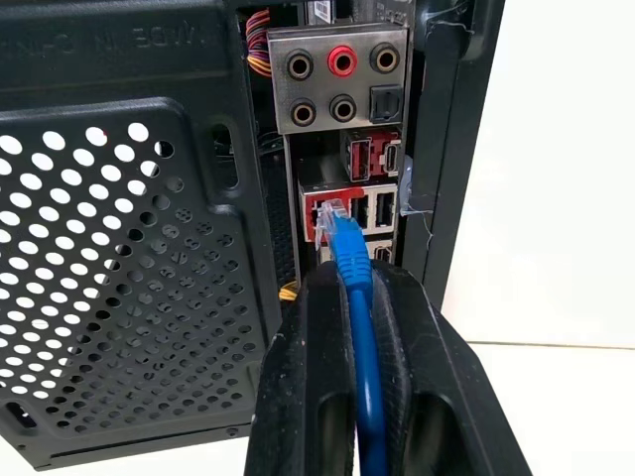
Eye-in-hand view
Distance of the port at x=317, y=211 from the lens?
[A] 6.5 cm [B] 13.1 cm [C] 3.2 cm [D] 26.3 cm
B
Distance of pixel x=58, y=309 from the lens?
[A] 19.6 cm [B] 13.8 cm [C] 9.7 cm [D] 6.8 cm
B
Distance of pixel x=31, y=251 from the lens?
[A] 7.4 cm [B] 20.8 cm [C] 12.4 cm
C
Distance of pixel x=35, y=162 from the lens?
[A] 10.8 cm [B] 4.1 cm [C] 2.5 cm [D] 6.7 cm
A
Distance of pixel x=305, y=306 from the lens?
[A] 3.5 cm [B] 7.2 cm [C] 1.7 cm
B
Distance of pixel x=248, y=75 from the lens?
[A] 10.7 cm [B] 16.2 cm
A
